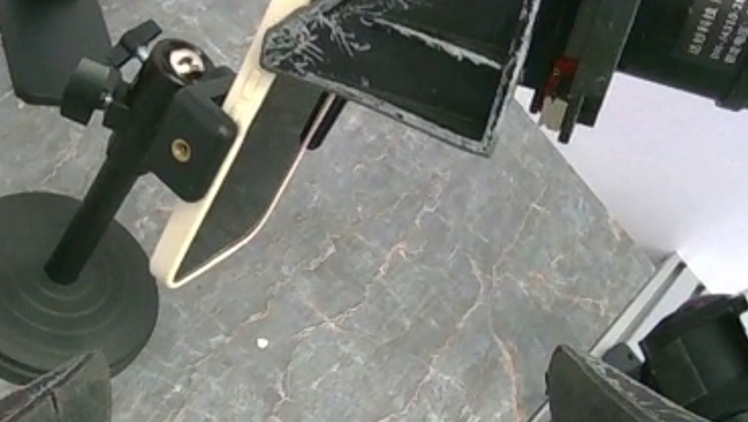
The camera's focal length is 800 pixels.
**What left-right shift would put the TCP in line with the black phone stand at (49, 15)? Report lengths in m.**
left by 0.184 m

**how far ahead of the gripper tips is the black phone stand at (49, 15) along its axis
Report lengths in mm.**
374 mm

